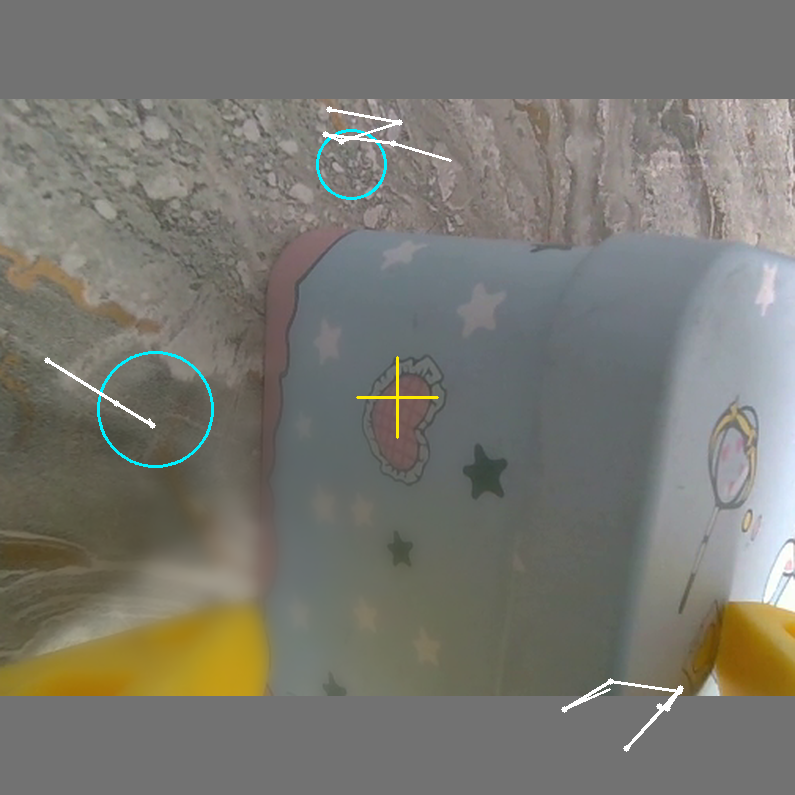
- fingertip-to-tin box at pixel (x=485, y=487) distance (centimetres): 3
